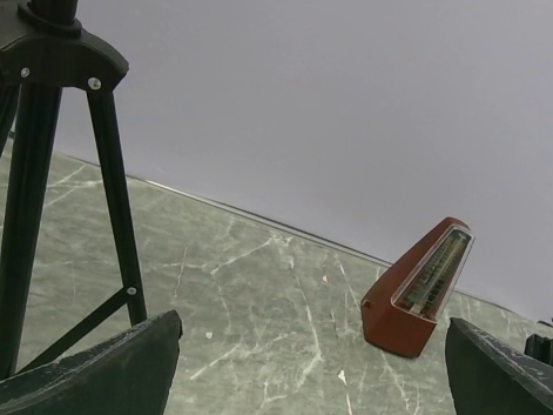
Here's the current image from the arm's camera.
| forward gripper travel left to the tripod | 12.4 centimeters. |
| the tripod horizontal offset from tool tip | 13.0 centimeters to the left. |
